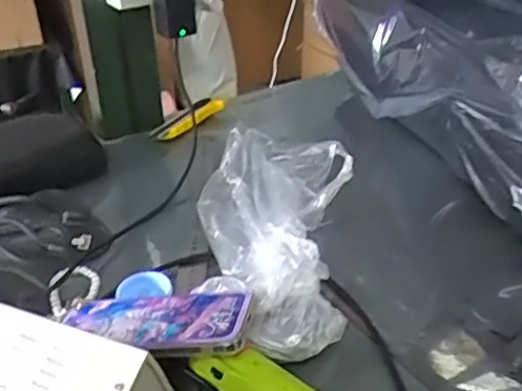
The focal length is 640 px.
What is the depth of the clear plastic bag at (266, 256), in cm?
56.5
